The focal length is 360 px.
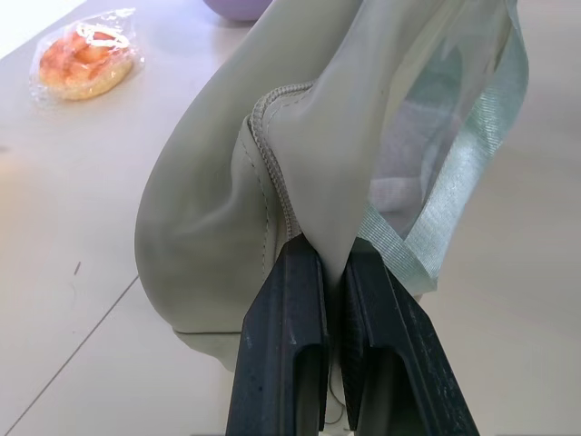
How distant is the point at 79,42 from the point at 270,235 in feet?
1.33

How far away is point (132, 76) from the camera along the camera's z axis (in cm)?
39.6

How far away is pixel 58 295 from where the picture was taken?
0.25 metres

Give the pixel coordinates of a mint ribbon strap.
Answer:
[438, 221]

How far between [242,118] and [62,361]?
218 mm

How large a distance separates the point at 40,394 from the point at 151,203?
19.6 centimetres

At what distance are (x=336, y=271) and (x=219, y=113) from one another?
5.7cm

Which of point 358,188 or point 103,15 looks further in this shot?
point 103,15

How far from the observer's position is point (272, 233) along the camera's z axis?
10.0 cm

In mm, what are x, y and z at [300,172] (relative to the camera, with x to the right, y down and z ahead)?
(2, -11, 81)

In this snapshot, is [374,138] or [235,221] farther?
[235,221]

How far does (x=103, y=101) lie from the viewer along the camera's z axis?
0.38 metres

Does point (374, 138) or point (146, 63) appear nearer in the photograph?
point (374, 138)

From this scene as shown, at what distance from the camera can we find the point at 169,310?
0.11 meters

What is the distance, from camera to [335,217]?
0.07m

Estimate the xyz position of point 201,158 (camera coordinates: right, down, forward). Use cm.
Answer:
(-2.5, -1.7, 10.0)

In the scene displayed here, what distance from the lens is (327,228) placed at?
77mm

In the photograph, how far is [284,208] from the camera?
9.3 cm
